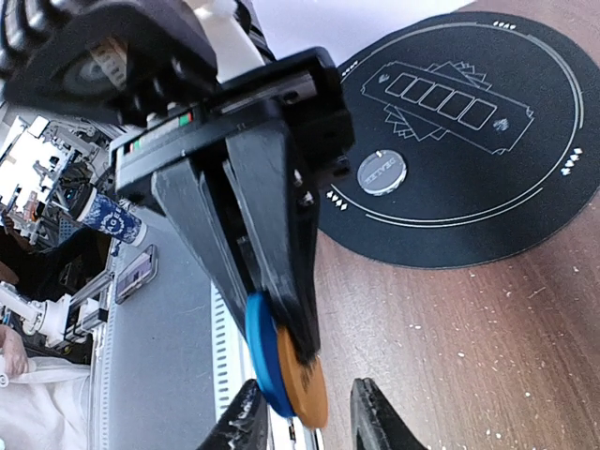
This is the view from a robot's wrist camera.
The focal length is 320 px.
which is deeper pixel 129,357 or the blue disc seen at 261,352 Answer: Farther: pixel 129,357
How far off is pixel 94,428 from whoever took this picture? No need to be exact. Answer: Around 48 centimeters.
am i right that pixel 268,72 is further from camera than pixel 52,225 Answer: Nope.
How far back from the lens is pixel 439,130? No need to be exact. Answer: About 36 centimeters.
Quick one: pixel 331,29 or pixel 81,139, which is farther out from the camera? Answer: Farther: pixel 81,139
